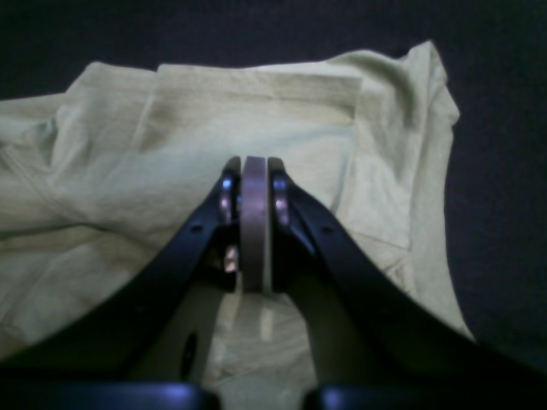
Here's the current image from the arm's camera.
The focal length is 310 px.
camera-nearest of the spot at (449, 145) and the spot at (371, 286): the spot at (371, 286)
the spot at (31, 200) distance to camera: 17.3 cm
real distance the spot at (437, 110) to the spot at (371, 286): 16.5 cm
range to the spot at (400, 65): 18.4 cm
